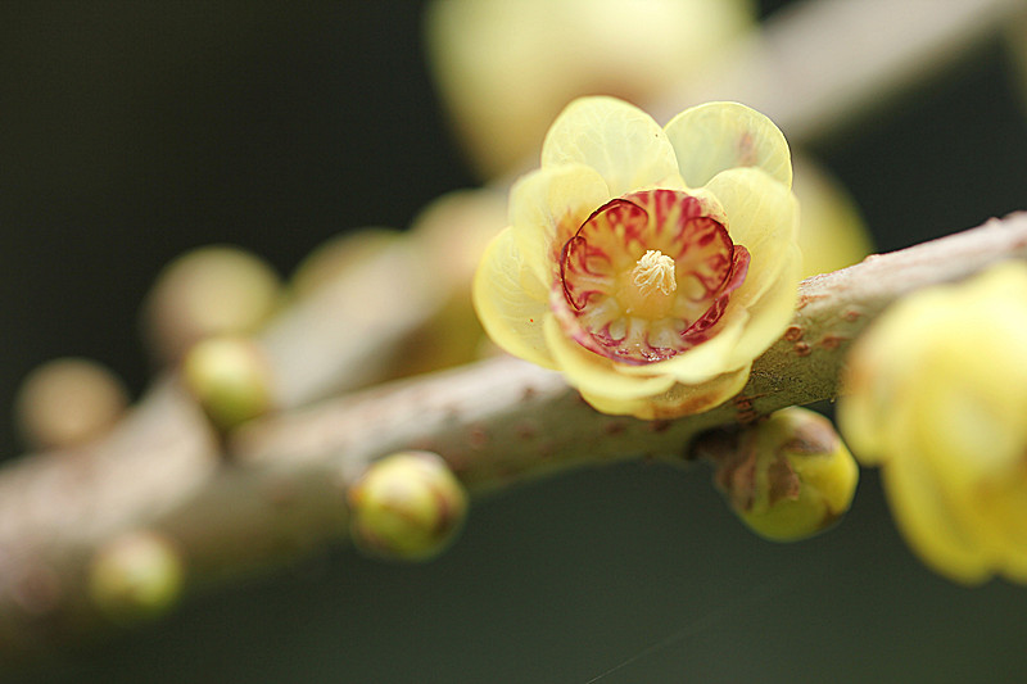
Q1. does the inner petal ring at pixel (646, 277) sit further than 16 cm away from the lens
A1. No

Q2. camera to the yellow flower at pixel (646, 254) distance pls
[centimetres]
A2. Roughly 8.6 cm from the viewpoint.

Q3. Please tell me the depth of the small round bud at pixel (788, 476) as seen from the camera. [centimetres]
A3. About 8.7 cm.

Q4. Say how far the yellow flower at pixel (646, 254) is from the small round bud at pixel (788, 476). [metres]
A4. Roughly 0.016 m in a straight line.

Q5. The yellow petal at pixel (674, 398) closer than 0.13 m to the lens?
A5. Yes

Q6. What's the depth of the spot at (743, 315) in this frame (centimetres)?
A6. 8.0 cm or so.

